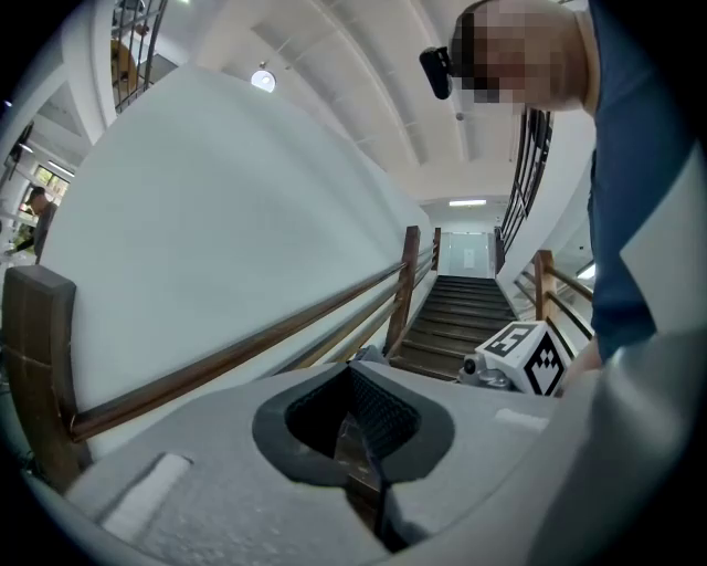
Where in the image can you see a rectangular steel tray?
There isn't a rectangular steel tray in this view.
Give the pixel coordinates of a brown rail.
(255, 347)
When you look at this photo, can you tell me which of the two, pixel (491, 295) or pixel (473, 180), is positioned farther away from the camera that took it?
My answer is pixel (473, 180).
how much deeper in the frame is pixel (379, 324) than pixel (212, 261)
(in feet)
Estimated 2.7 ft.
